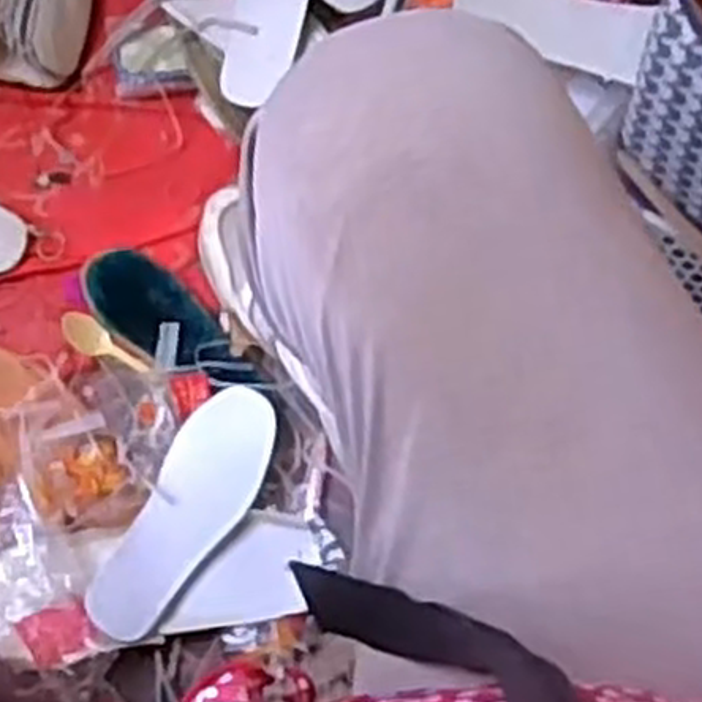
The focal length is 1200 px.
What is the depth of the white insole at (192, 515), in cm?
77.3
